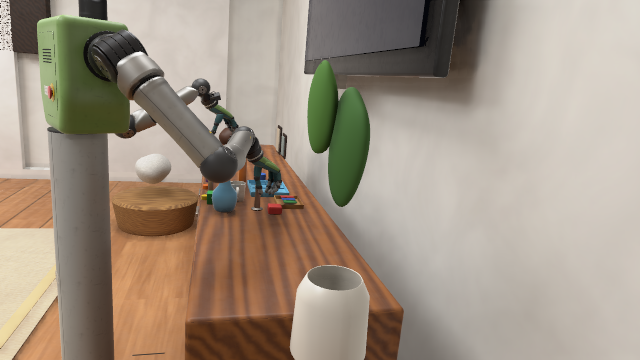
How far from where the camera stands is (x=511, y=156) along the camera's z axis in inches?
39.88

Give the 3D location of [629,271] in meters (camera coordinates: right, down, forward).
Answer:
(0.528, 0.156, 0.720)

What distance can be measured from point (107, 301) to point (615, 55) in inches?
57.09

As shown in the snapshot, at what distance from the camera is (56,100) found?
1.085 metres

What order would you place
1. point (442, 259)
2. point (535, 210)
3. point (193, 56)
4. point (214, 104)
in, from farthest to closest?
point (193, 56) → point (214, 104) → point (442, 259) → point (535, 210)

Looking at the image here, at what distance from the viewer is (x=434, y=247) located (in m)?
1.350

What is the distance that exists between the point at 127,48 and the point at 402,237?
1.094 meters

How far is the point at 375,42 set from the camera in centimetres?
146.1

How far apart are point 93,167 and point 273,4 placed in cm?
387.7

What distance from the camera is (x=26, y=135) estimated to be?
4.333 metres

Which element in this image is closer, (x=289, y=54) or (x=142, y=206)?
(x=142, y=206)

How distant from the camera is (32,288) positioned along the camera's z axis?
226.8cm

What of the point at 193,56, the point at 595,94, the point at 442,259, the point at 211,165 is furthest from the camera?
the point at 193,56

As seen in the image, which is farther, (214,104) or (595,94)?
(214,104)

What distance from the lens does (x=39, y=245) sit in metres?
2.792

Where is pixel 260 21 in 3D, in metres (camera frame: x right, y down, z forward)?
(-0.648, -1.726, 4.595)

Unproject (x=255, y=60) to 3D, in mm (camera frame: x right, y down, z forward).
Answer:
(-715, -1326, 4680)

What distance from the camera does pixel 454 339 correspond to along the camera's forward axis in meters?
1.227

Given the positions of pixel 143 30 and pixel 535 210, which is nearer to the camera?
pixel 535 210

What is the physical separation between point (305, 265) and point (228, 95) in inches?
152.78

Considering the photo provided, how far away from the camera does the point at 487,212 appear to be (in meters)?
1.095

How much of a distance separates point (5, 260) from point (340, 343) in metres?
2.684

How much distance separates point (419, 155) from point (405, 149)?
4.52 inches
